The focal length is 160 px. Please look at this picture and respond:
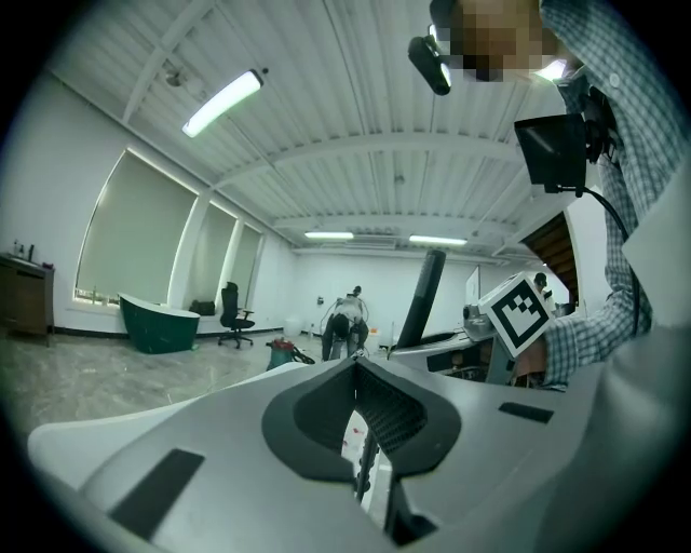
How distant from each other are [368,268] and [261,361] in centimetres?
344.8

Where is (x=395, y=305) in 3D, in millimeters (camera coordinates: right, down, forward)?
(1230, 817, 4262)

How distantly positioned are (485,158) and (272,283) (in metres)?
5.19

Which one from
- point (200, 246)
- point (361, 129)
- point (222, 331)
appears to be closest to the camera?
point (361, 129)

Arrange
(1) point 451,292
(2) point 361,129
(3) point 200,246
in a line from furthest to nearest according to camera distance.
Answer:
(1) point 451,292
(3) point 200,246
(2) point 361,129

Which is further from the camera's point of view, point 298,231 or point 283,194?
point 298,231

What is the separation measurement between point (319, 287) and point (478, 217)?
4.41 metres

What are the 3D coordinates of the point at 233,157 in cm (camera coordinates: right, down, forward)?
(-180.2, -183.0, 188.8)

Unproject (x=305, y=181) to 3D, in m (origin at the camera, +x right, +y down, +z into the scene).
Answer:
(-0.766, -1.587, 2.519)

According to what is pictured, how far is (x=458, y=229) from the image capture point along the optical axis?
9.640 feet

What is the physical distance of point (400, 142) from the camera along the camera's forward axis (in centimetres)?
141.5

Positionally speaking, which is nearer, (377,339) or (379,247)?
(377,339)

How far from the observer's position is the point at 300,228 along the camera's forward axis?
14.085 ft

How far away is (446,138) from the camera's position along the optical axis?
50.97 inches

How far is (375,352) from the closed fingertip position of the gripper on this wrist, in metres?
3.90

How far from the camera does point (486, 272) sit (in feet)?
12.42

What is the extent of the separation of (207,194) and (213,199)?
0.14 m

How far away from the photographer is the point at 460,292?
3.90 metres

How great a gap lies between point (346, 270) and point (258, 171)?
3354mm

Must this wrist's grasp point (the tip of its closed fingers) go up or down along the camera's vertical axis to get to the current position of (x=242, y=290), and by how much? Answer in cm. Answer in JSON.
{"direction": "down", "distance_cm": 32.0}

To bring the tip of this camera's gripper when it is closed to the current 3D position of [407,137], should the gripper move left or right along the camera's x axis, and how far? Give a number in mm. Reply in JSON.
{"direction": "right", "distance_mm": 614}

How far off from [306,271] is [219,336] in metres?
3.01

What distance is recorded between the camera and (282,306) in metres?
4.77

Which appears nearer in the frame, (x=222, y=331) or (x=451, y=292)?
(x=222, y=331)

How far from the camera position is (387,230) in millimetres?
3903

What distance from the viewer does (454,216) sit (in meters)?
2.84

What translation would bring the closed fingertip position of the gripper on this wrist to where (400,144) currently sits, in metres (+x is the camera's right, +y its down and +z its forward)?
(0.524, -1.445, 1.315)
